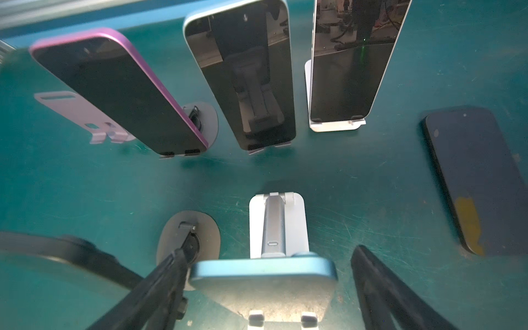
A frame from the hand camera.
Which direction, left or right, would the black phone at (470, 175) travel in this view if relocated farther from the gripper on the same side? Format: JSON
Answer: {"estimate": "right"}
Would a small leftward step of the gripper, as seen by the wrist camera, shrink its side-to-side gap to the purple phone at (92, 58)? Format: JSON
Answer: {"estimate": "yes"}
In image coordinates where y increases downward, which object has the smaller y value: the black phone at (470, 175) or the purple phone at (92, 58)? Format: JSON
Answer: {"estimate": "the purple phone"}
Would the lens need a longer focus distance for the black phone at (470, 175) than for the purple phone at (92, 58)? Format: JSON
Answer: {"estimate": "yes"}
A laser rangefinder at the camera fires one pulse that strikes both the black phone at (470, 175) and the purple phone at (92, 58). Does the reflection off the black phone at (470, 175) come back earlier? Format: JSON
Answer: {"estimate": "no"}
